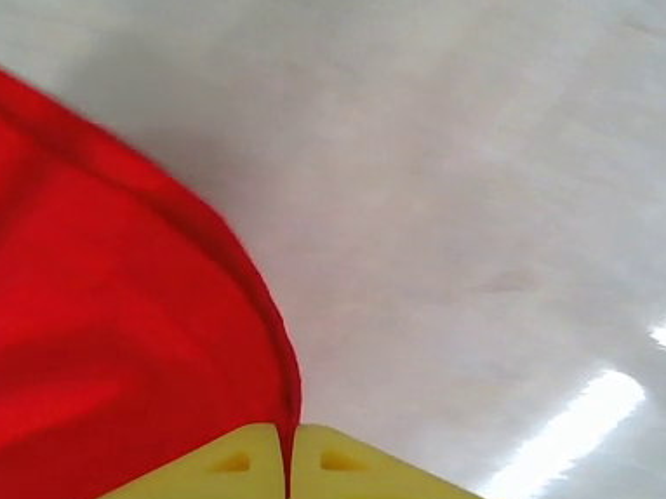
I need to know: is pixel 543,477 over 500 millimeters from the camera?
No.
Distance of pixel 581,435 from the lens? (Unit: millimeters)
184 millimeters.
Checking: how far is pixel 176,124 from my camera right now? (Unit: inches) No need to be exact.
7 inches.
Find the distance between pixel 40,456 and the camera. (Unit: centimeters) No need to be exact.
20 centimeters.
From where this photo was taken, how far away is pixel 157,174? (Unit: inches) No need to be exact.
7 inches.
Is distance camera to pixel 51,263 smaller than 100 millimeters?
No.
